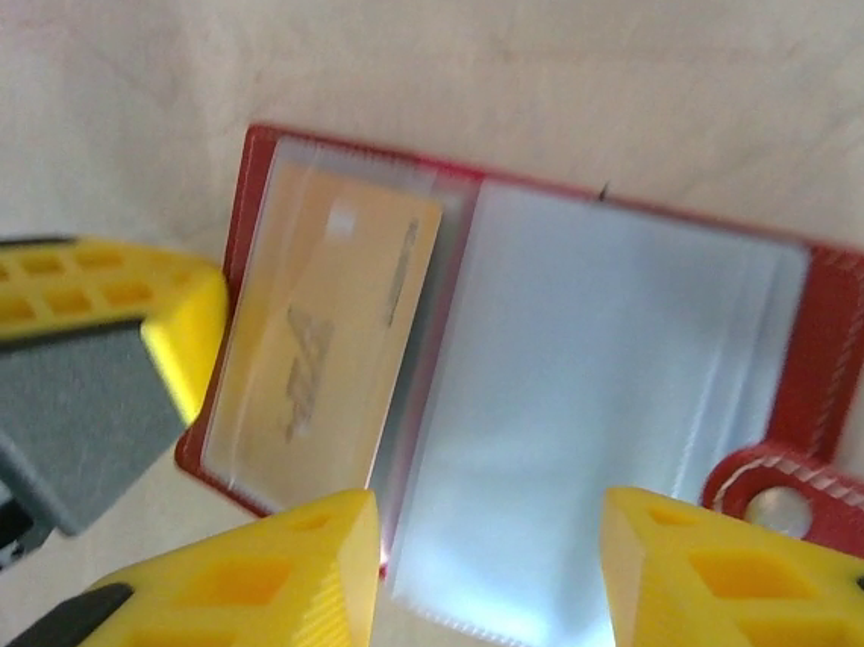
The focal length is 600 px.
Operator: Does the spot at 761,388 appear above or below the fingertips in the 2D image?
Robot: above
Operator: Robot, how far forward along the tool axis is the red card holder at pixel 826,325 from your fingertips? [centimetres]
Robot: 3.3 centimetres
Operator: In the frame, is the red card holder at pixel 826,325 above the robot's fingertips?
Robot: yes
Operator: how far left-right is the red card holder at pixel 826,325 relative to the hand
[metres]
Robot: 0.066 metres right
